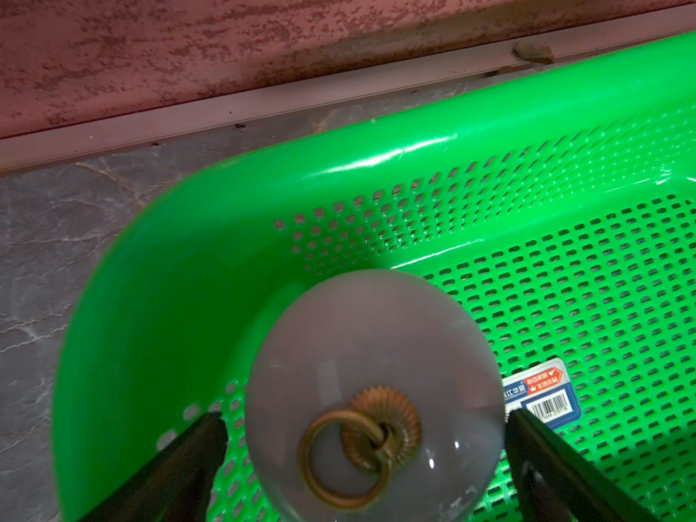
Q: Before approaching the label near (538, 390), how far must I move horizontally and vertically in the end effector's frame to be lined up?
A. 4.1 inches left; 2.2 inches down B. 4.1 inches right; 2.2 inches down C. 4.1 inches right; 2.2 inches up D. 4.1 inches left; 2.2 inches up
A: B
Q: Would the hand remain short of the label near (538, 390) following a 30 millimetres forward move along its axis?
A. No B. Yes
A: B
